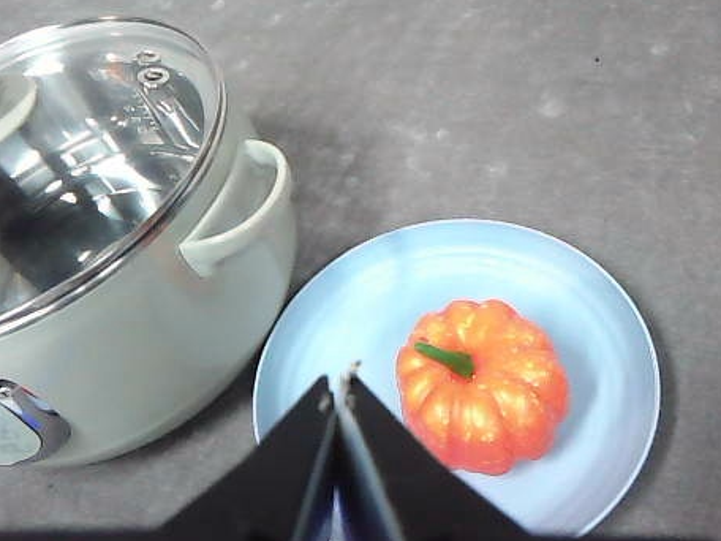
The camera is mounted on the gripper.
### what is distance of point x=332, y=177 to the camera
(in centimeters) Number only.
50.3

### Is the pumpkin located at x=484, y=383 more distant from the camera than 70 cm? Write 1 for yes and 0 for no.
0

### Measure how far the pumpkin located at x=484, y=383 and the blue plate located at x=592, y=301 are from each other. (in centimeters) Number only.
9.7

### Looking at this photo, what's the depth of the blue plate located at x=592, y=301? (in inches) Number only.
14.8

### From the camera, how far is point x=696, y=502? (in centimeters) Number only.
32.0

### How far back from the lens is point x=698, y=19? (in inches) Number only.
20.0

